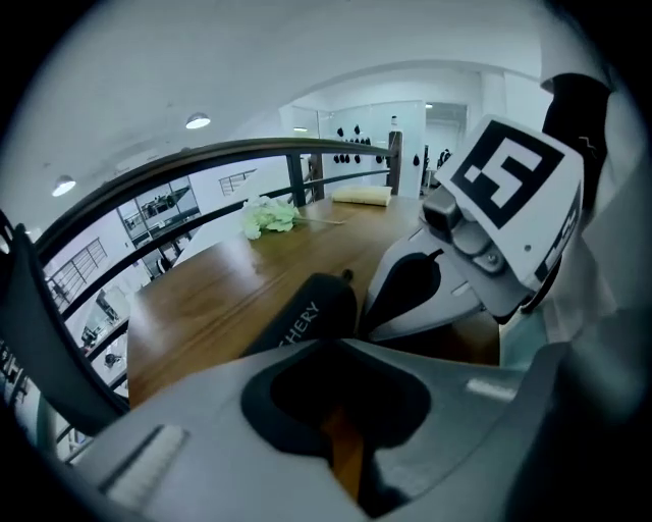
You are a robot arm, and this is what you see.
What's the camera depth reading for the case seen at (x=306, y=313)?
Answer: 11.9 centimetres
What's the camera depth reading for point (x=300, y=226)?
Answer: 40.2 centimetres
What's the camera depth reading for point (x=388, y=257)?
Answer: 14.1 centimetres
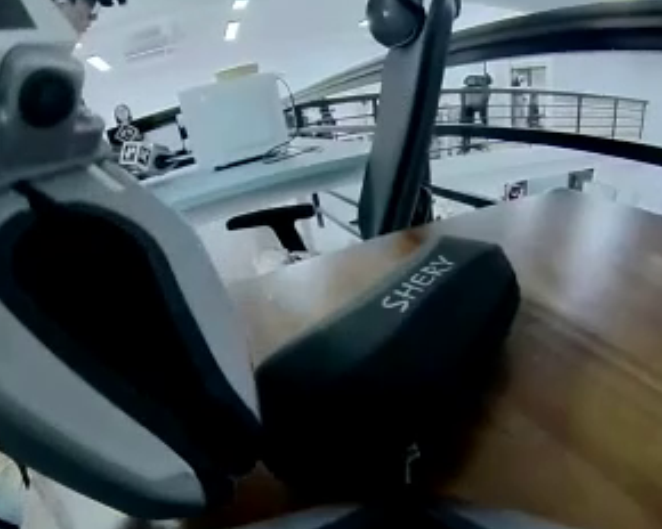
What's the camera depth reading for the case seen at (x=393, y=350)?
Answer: 10.9 centimetres
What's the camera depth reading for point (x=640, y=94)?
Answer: 399.5 centimetres
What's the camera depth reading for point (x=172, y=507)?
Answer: 6.5 centimetres
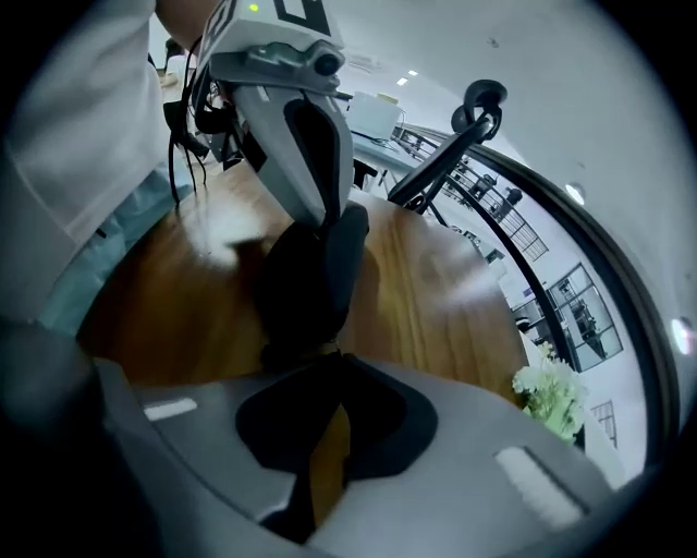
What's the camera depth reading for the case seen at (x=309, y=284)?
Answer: 11.1 centimetres
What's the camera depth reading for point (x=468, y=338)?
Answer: 16.7 centimetres
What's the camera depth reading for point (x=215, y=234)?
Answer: 14.3 centimetres
